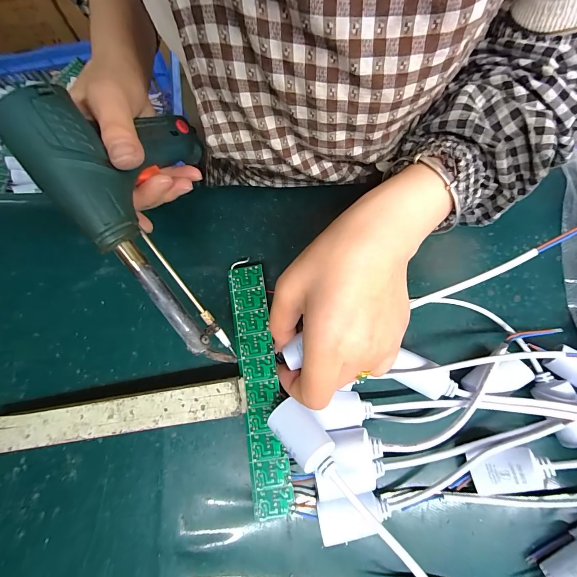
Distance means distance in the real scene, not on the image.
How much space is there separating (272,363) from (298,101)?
0.19 meters

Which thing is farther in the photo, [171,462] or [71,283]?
[71,283]

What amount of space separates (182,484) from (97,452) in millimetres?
73

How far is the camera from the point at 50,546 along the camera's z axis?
0.23 meters

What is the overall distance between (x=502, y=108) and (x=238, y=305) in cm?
23.4

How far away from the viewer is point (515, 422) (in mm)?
252

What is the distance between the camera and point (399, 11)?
0.516 feet

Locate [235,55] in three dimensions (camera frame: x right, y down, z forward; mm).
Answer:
(-32, -142, 187)

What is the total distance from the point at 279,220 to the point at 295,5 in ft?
0.51

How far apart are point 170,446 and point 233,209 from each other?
214 millimetres

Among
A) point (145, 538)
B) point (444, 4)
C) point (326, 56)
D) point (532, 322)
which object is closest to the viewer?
point (444, 4)

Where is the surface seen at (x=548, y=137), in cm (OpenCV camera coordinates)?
(17.1, -10.0, 20.3)

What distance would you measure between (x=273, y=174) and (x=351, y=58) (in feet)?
0.54

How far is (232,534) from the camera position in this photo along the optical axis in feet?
0.76

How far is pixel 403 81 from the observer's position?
0.594ft

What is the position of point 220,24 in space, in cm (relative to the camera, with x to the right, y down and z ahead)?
(-4.0, -15.3, 17.8)

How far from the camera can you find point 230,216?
0.29 meters

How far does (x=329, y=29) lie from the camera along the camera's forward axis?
6.42 inches

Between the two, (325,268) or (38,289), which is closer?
(325,268)

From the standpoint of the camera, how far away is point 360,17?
16.0 cm

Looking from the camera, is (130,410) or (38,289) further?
(38,289)

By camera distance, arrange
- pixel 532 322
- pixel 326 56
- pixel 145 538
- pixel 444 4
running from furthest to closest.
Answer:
pixel 532 322, pixel 145 538, pixel 326 56, pixel 444 4

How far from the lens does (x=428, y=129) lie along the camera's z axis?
8.58 inches
